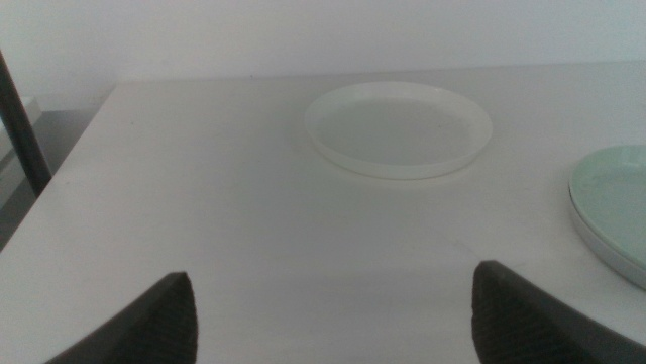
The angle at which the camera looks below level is 34°.
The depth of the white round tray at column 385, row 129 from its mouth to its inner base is 0.015 m.
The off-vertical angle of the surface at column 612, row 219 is 89°.
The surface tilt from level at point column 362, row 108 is 4°.
